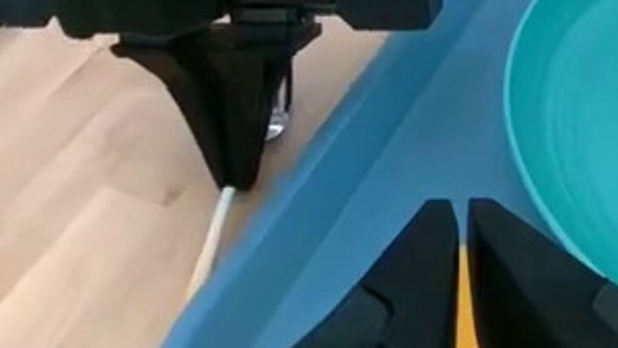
Query: From the camera, how far is point (394, 254)? Give it in centimeters. No need to be exact.
Result: 8
Query: how far away is point (217, 338) from the camera in this shot
Give it in centimeters. No need to be exact.
Result: 26
Query: Estimate the distance that separates point (394, 254) and point (501, 151). Give it in centimeters. No need to be exact.
Result: 21
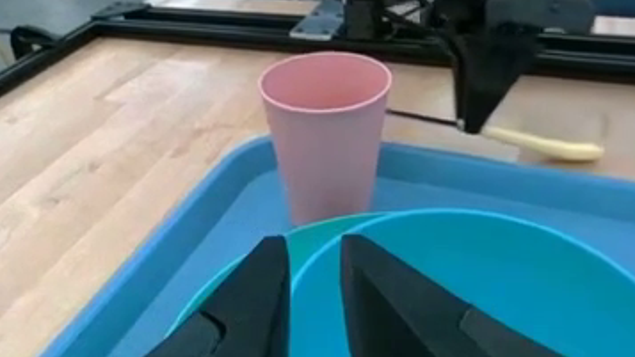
Query: From the camera, how far is point (619, 299)? Give it in centimeters. No need to be exact.
Result: 25
Query: how far away is point (66, 57) from the camera in this shot
Give it in centimeters. No need to be exact.
Result: 69
Query: Estimate the distance that separates point (559, 169) and point (619, 299). Give it in centimeters. No need to be exact.
Result: 18
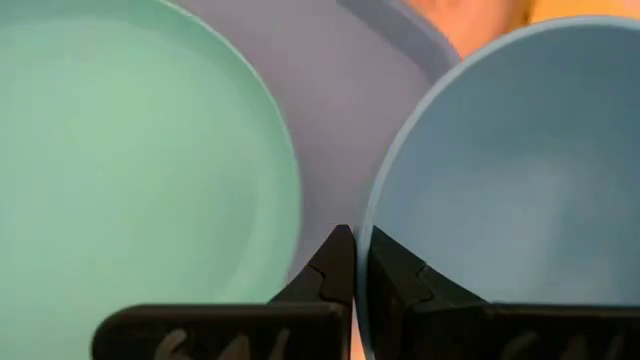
Query: From the camera, how far is point (130, 87)? Give it in centimeters. No need to be exact.
Result: 22
Query: how far away is point (53, 52) from the camera in this shot
Give it in centimeters. No need to be exact.
Result: 21
Query: Estimate the distance that separates point (357, 144) and point (263, 51). Give it in centimeters. No need to be exact.
Result: 10
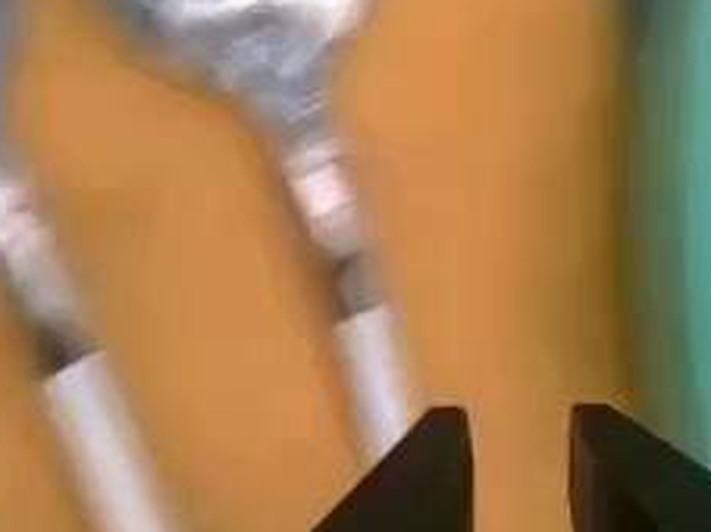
Query: From the camera, how far is point (51, 92)? Give it in centimeters. No need to be exact.
Result: 10
Query: how far away is point (631, 301) from the camera in this shot
Give it in centimeters. No need to be exact.
Result: 14
Query: Estimate the distance that separates point (230, 411) and point (631, 301). Give it in centimeters. No need to be exact.
Result: 6
